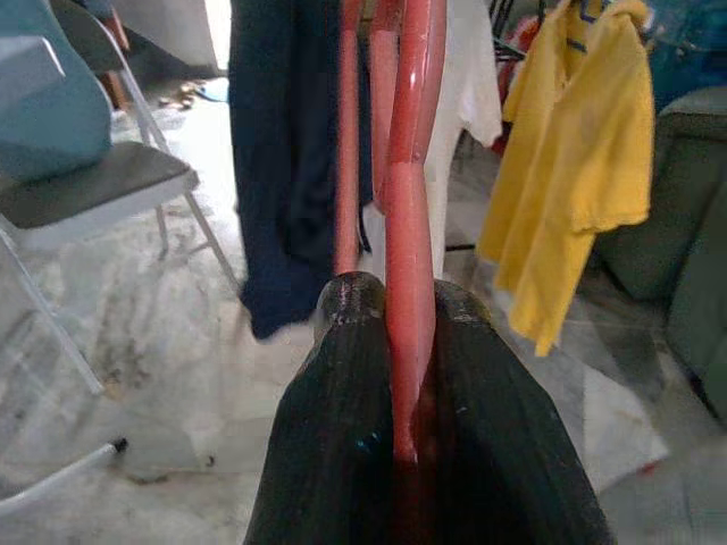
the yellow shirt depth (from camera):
76.8 cm
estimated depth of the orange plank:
not in this picture
